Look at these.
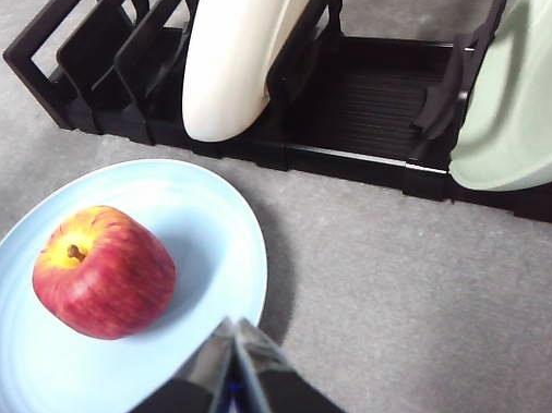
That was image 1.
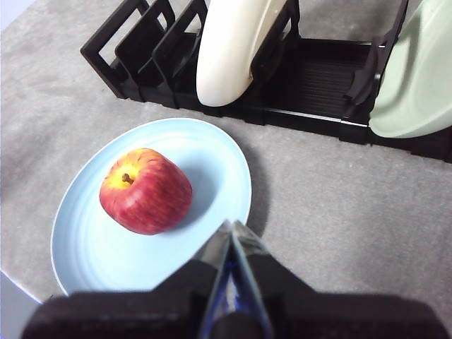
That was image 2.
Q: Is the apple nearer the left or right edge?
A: left
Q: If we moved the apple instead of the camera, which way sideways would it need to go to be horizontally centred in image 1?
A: right
